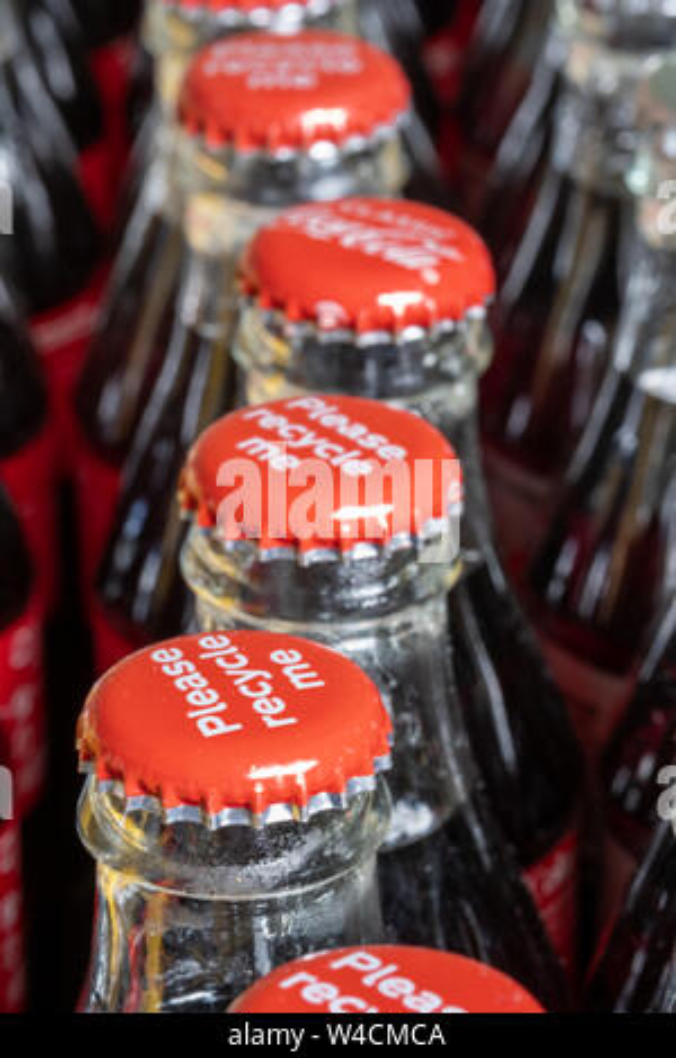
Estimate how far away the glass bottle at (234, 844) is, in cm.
31.0
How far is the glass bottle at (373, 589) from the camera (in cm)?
34.0
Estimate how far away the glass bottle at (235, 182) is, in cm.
41.7
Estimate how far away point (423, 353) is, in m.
0.376
